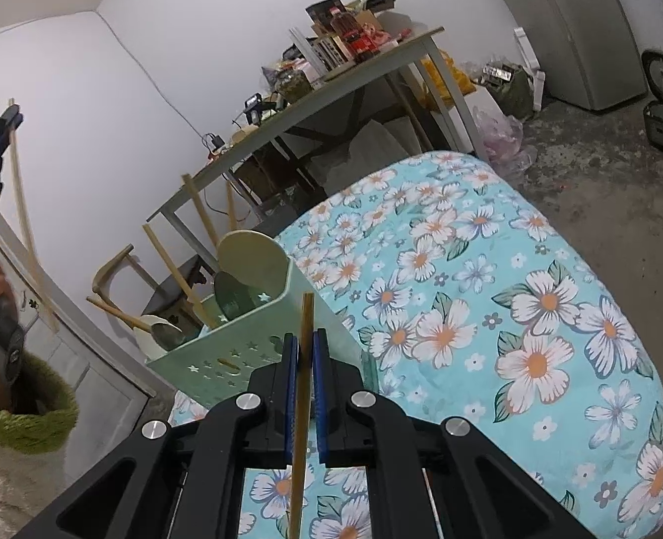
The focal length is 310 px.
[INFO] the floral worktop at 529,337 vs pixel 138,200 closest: The floral worktop at 529,337
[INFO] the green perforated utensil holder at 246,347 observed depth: 0.23m
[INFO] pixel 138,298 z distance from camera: 1.39m
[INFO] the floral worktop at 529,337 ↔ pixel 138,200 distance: 1.95m
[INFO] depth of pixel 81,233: 1.17m
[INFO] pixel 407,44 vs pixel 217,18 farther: Pixel 217,18
